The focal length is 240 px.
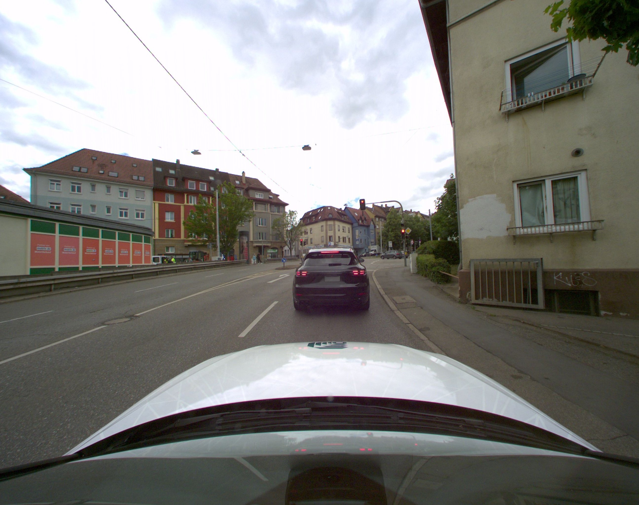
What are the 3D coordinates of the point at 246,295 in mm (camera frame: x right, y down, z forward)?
(-2775, 1575, 8605)

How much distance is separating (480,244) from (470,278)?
874 mm

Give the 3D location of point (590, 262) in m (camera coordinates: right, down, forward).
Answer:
(5.60, 0.24, 5.02)

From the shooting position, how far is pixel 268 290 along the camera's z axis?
31.6ft

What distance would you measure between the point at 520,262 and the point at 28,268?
1875 cm

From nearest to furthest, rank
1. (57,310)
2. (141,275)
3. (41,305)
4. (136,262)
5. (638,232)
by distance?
(638,232), (57,310), (41,305), (141,275), (136,262)

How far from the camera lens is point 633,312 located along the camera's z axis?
462 cm

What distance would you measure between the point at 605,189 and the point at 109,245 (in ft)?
71.7

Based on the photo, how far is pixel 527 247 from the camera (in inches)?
221

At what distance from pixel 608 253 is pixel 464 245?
8.34ft

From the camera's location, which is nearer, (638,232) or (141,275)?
(638,232)

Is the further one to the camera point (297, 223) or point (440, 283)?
point (297, 223)

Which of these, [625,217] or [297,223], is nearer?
[625,217]

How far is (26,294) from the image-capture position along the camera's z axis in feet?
30.4

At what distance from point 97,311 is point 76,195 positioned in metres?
45.2

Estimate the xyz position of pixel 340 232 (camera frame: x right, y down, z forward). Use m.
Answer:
(4.82, -5.46, 71.89)

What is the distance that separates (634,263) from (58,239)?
68.6 feet

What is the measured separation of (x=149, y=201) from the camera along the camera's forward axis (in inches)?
1675

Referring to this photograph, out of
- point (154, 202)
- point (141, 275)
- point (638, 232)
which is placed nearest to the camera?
point (638, 232)

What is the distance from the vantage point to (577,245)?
5.14 metres

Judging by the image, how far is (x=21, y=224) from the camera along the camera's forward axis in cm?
1067

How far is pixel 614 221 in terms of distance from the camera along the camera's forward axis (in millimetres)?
4830

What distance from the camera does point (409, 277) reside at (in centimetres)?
1131
